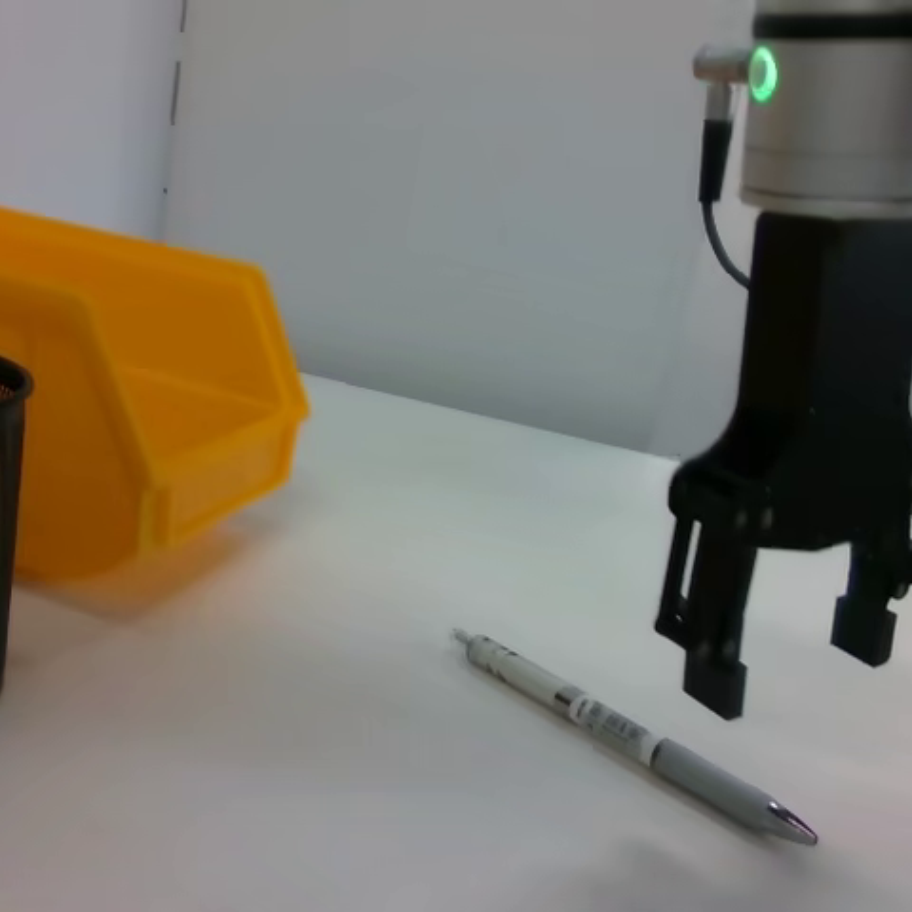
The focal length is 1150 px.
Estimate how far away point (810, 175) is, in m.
0.29
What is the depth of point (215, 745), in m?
0.37
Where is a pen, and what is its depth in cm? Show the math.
Position in the image: (631, 734)
Edge pixels: (455, 634), (812, 844)
Size in pixels = √((812 - 455)² + (844 - 634)²) = 414 px
Actual size ≈ 14.7 cm
Distance = focal length · actual size / size in pixels = 1150 · 14.7 / 414 = 40.8 cm
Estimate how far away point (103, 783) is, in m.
0.34
